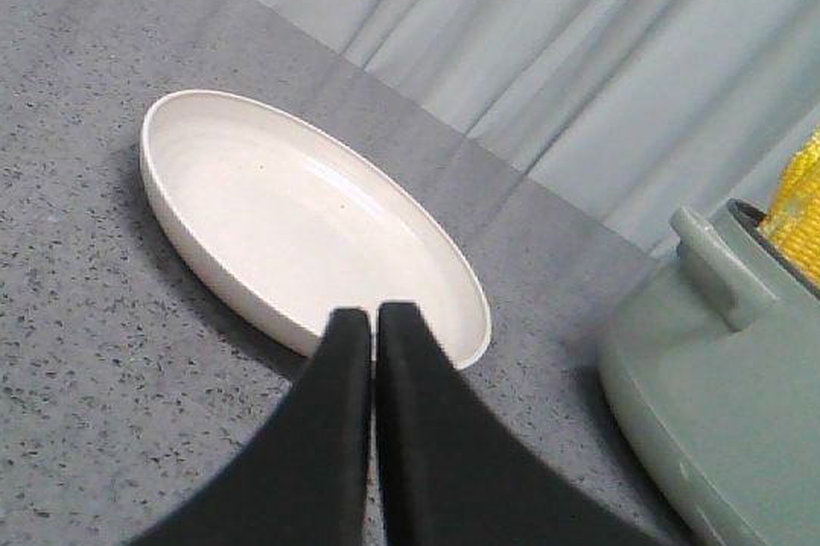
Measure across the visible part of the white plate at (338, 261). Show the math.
Real size ≈ 18.4 cm
Edges: (142, 130), (479, 355)
Size in the image = sqrt((479 - 142)^2 + (355 - 130)^2) = 405 px
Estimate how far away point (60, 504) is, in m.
0.201
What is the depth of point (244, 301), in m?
0.287
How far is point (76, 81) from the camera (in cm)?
39.3
